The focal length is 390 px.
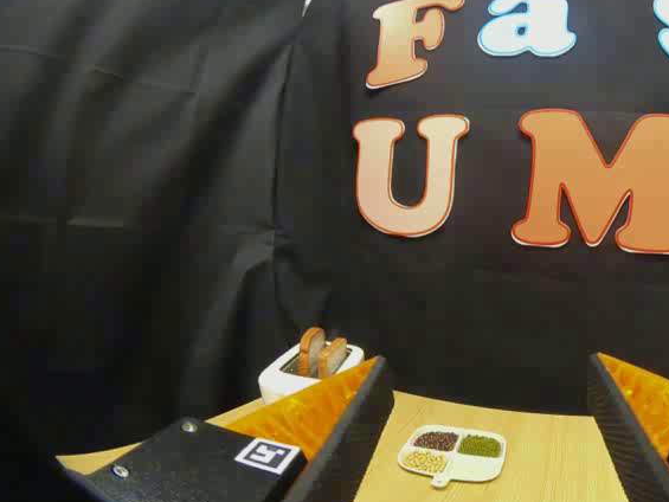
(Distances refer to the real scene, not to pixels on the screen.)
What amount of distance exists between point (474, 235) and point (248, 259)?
60.5 cm

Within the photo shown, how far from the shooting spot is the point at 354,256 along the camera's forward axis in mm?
999

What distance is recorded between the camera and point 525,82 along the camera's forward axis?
665 millimetres

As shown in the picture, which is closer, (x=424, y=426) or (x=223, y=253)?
(x=424, y=426)

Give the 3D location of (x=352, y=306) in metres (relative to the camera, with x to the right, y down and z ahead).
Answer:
(0.041, 0.165, 1.028)

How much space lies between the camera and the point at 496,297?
76.8 centimetres

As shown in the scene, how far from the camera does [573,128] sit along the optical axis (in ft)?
2.014

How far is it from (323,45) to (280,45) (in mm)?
139

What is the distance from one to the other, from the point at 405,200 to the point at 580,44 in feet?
1.865

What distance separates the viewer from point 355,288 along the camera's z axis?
1.012 m

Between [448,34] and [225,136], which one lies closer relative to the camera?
[448,34]

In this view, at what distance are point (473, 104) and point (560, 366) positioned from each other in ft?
2.265

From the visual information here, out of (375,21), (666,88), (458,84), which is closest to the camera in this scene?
(666,88)

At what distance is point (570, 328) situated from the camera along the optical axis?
2.208 feet

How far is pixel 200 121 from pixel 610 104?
948 mm

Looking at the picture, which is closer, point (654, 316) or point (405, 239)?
point (654, 316)

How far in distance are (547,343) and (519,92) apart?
625 millimetres

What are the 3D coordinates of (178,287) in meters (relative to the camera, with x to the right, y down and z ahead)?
(-0.412, 0.113, 0.940)

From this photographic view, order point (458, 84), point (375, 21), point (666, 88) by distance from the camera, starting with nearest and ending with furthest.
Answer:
point (666, 88), point (458, 84), point (375, 21)

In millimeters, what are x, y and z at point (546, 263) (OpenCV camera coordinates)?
(415, 37, 690)

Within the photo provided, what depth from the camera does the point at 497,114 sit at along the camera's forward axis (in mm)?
714

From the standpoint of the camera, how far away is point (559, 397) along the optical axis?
2.307 ft

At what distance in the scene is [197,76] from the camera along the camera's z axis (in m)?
0.863
